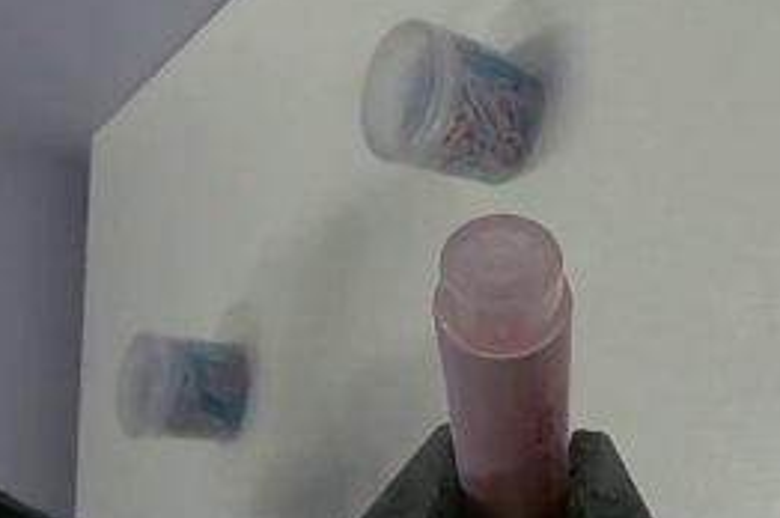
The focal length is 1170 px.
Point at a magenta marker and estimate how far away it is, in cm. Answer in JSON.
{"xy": [504, 302], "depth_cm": 9.7}
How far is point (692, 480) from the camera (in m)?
0.401
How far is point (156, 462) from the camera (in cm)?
75.2
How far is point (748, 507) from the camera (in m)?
0.381
